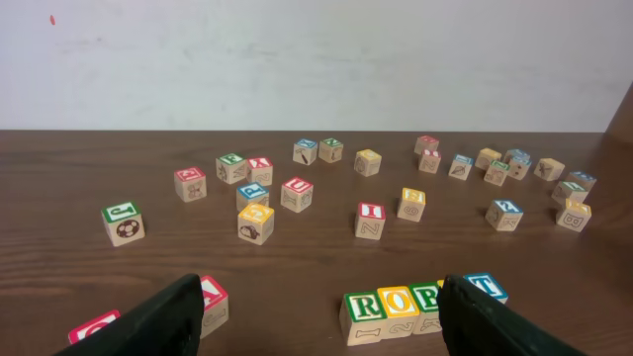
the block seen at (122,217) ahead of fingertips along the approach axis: 19.8 centimetres
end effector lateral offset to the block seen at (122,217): left by 19.6 centimetres
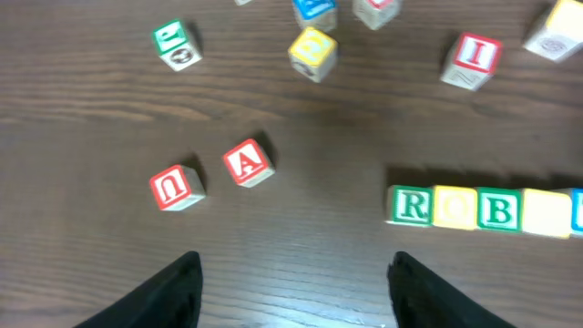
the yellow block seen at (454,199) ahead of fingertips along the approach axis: 11.5 centimetres
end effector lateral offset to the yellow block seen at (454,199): right by 12.0 centimetres
